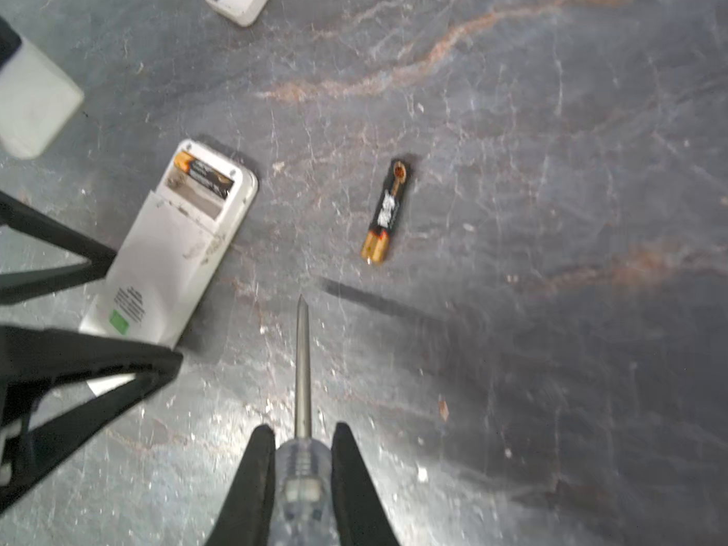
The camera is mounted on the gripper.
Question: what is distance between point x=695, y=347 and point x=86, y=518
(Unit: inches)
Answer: around 11.3 inches

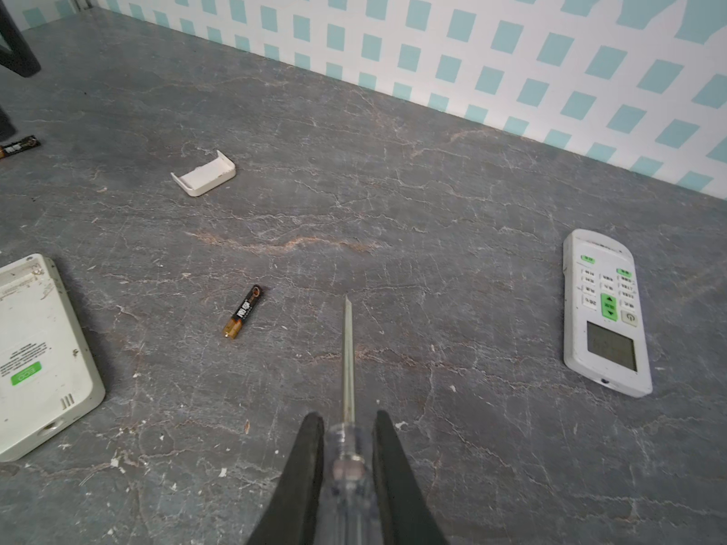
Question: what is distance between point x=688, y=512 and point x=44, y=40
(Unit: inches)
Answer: around 34.8 inches

